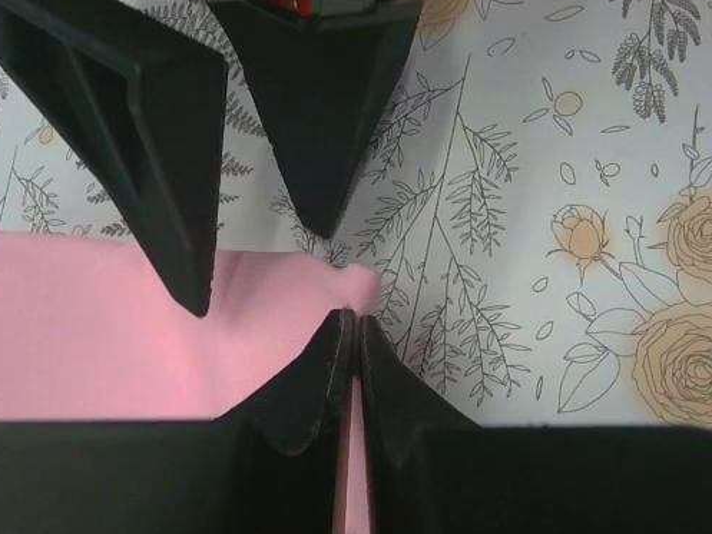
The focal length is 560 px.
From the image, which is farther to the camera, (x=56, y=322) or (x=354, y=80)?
(x=56, y=322)

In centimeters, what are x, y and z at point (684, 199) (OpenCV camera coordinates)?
(10.7, -2.2, 18.0)

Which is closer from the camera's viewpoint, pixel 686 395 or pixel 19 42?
pixel 19 42

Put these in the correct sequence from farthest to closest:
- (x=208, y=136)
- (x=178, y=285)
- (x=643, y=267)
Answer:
1. (x=643, y=267)
2. (x=178, y=285)
3. (x=208, y=136)

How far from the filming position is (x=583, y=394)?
18.2cm

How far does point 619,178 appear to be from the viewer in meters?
0.187

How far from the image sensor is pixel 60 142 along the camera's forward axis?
265mm

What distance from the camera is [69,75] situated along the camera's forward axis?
13.7 cm

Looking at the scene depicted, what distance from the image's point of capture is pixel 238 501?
0.031m

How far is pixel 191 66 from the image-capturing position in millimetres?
111

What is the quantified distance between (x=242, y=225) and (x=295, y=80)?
0.068m

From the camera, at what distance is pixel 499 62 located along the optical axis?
206mm

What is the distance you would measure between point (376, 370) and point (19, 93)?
0.269m

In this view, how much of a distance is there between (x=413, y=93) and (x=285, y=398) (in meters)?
0.157

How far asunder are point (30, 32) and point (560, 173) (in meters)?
0.163

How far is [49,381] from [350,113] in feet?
0.549

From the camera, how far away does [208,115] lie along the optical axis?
0.398 feet

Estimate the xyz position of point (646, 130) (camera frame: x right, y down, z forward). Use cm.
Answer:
(9.8, -4.6, 18.7)

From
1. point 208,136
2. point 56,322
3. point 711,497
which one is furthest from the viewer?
point 56,322

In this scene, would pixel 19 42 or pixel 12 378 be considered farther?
pixel 12 378

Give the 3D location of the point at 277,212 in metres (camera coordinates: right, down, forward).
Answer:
(-0.031, -0.022, 0.225)

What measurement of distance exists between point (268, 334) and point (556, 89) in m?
0.136

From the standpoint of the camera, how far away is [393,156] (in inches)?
8.39
